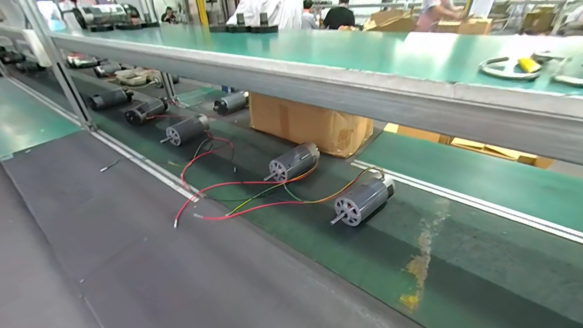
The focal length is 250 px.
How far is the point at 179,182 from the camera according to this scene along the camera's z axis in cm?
82.5

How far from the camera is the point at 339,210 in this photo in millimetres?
639

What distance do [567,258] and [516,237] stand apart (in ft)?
0.303

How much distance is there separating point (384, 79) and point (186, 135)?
0.980m

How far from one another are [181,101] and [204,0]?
73.3 centimetres

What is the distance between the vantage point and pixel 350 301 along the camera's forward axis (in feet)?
1.567

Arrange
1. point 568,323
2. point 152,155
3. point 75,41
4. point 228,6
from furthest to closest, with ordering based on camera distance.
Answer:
1. point 228,6
2. point 152,155
3. point 75,41
4. point 568,323

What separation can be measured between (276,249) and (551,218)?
81.6 centimetres

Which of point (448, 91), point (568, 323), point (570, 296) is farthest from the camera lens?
point (570, 296)

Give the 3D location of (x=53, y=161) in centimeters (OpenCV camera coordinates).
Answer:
(-102.6, -1.1, 106.7)

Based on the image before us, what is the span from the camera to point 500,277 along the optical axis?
0.514 m

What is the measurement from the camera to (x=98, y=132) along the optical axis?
3.910ft

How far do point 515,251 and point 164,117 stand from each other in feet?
4.722

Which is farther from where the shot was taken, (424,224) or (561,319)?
(424,224)

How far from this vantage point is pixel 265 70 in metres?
0.387

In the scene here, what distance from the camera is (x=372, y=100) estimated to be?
0.306m

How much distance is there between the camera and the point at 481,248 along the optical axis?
1.865 feet

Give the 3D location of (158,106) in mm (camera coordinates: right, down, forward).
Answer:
(-710, -304, 1319)

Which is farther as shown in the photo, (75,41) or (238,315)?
(75,41)

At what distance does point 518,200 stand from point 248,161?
0.912m

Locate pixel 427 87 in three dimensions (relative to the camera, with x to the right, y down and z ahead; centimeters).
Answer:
(14.4, -8.1, 26.3)

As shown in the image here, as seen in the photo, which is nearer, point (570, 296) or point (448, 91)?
point (448, 91)

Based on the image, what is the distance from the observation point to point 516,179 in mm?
803
